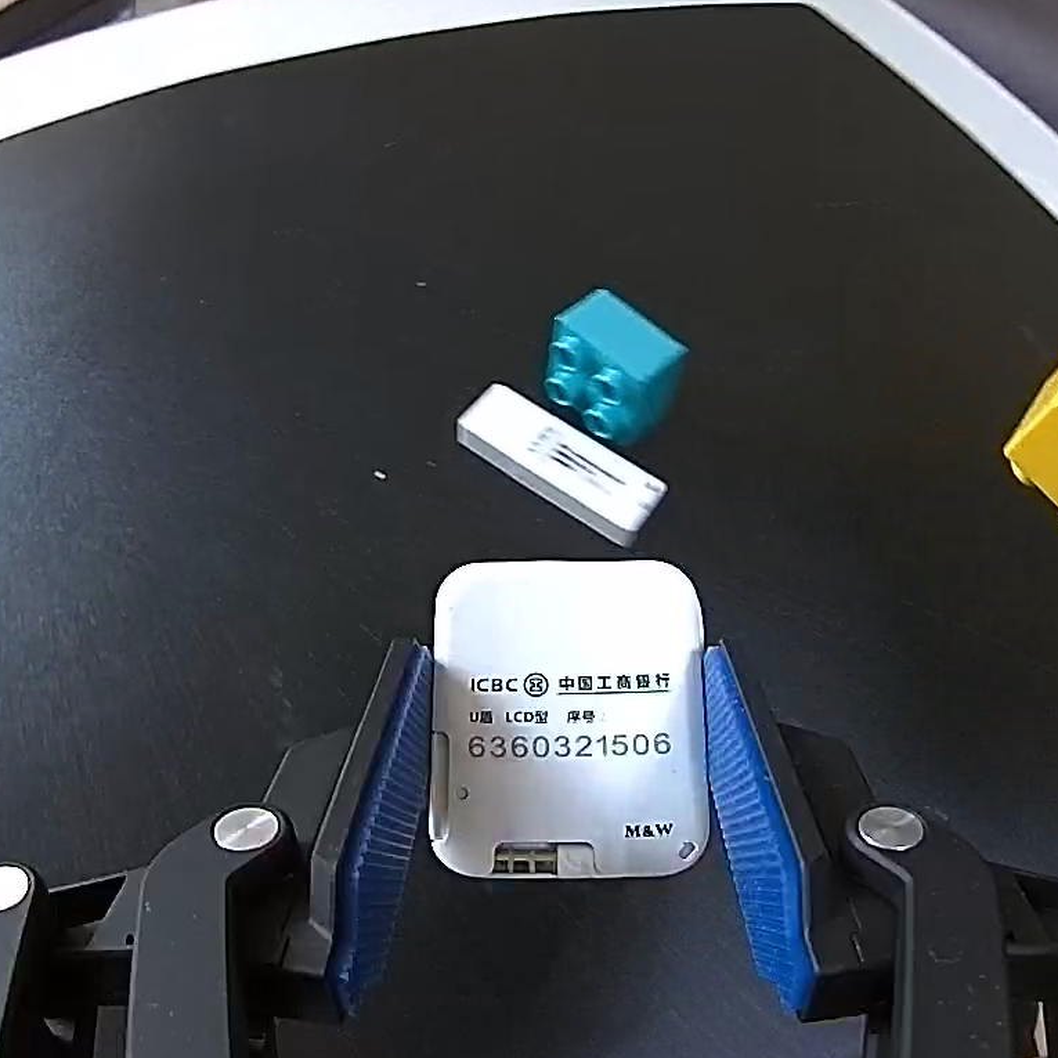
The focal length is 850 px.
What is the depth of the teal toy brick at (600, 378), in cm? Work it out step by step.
Actual size ≈ 3.4 cm
Edges: (576, 412), (645, 318)
Size in pixels = √((645 - 576)² + (412 - 318)²) = 117 px
Depth = focal length × actual size / size in pixels = 850 × 3.4 / 117 = 24.7 cm
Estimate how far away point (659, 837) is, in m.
0.110
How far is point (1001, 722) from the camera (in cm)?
21.3
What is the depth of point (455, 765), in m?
0.113
